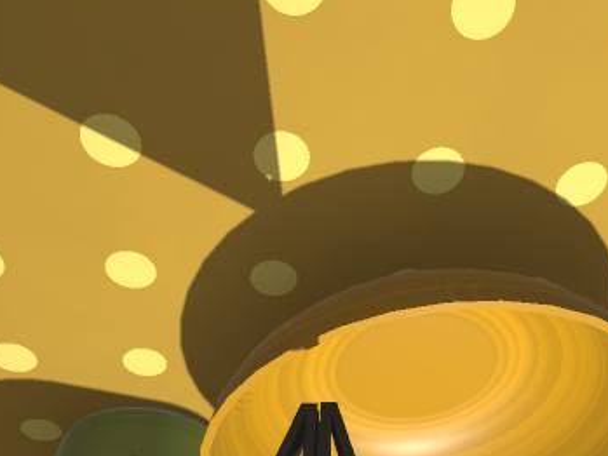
**Question:** the spot at (53,126) further than 6.9 cm from cam
Return a boolean.
**Answer:** true

**Question:** Give me the range from the camera to the bowl near (452,408). No need to be exact.
**Answer:** 23 cm

**Question:** Estimate the distance between the camera and the spot at (574,430). No need to be exact.
**Answer:** 21 cm

**Question:** Is the spot at (324,288) further away from the camera than the spot at (148,110)? Return a boolean.
**Answer:** true

**Question:** What's the depth of the spot at (574,303) in this frame? No need to be exact.
**Answer:** 14 cm

**Question:** How far back from the lens is the spot at (49,20)? No need to be exact.
**Answer:** 14 cm

**Question:** From this vantage point, how far off is the spot at (314,49)? No need to be exact.
**Answer:** 14 cm

